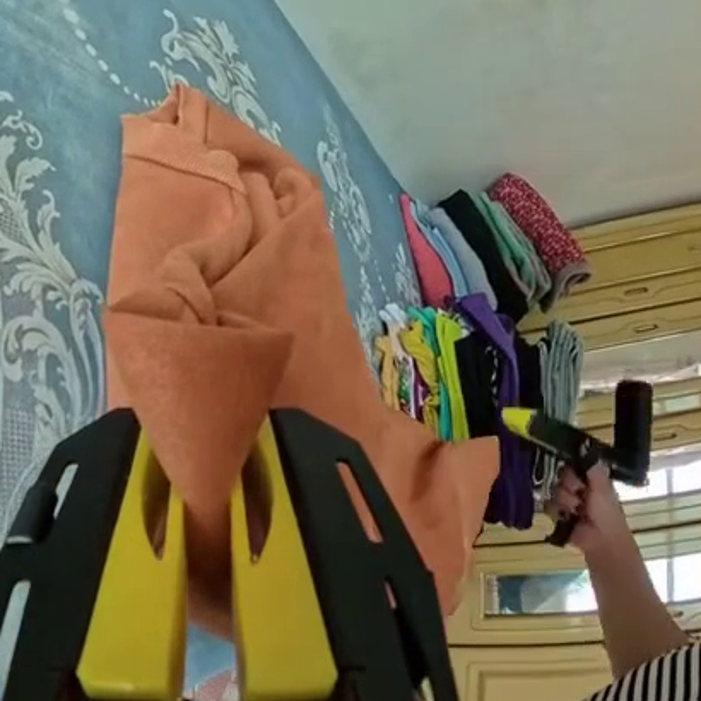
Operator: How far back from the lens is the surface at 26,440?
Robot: 0.23 m.
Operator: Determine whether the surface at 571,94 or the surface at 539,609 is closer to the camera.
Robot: The surface at 571,94.
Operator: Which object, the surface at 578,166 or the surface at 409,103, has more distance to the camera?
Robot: The surface at 578,166.
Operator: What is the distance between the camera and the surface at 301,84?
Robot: 0.93 m.
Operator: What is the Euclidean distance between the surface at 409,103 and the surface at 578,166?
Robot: 0.78 m.
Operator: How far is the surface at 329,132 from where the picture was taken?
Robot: 1.03 m.
